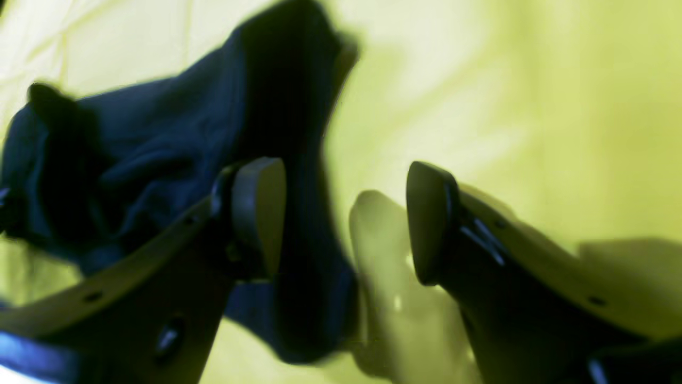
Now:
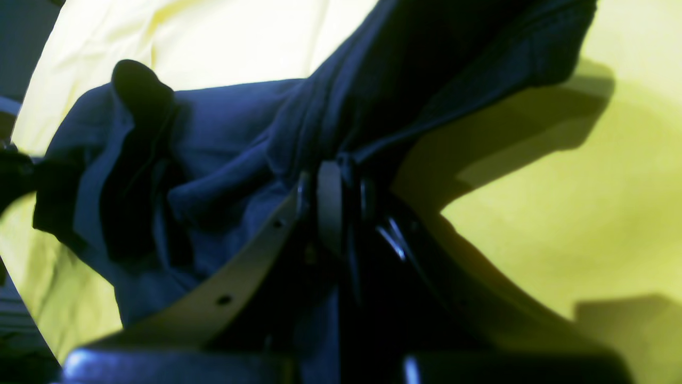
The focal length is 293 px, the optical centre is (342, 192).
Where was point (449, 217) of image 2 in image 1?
hidden
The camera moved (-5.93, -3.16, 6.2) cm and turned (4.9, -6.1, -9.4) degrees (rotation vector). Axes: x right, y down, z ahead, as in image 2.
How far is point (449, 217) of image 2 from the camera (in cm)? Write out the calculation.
In image 1: hidden, so can't triangulate
Depth by eye ≈ 14.1 cm
